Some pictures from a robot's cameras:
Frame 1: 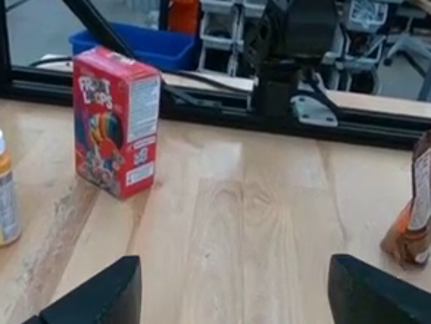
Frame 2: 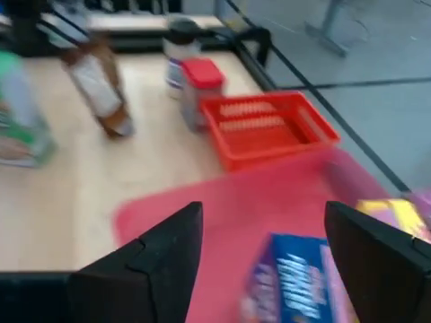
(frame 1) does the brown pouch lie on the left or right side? right
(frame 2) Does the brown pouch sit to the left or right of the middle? left
